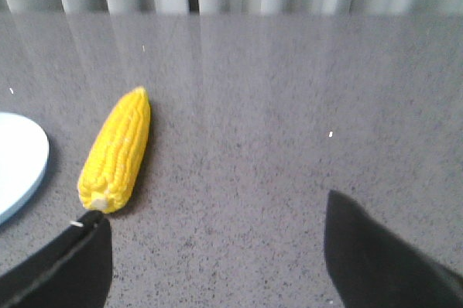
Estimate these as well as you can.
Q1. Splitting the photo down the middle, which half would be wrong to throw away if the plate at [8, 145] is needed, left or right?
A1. Left

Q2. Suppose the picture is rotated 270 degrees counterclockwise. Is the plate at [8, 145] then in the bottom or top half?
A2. Top

